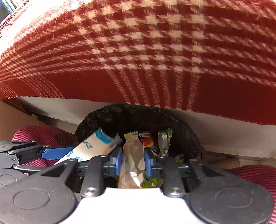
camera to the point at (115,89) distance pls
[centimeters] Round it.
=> 17 centimeters
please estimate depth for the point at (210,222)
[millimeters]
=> 34 millimeters
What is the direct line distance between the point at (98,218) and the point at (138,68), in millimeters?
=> 111 millimeters
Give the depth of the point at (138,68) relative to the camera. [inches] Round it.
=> 5 inches
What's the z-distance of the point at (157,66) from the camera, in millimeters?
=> 112 millimeters
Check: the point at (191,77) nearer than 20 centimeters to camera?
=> yes
